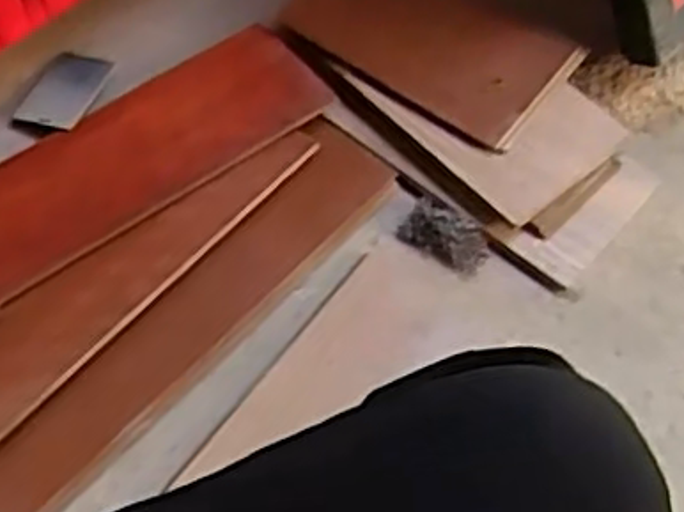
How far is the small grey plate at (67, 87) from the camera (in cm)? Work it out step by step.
Opposite edges: (11, 123), (113, 63)
Actual size ≈ 12.4 cm
Size in pixels = sqrt((113 - 11)^2 + (123 - 63)^2) = 118 px
Focal length ≈ 1060 px
Depth = focal length * actual size / size in pixels = 1060 * 12.4 / 118 = 111.4 cm
